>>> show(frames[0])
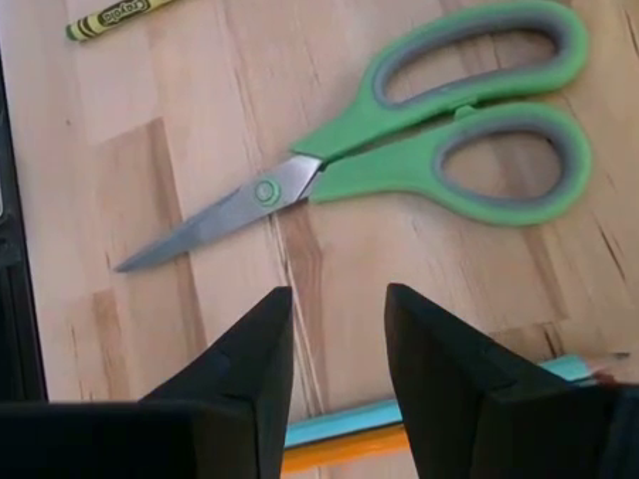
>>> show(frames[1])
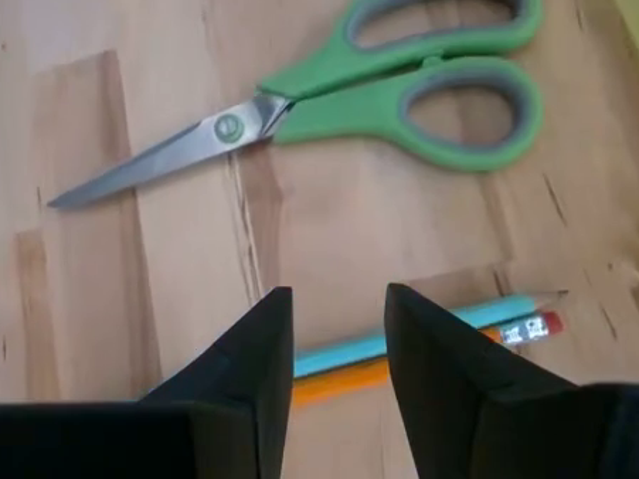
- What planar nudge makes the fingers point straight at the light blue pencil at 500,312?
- right 56 mm; down 23 mm
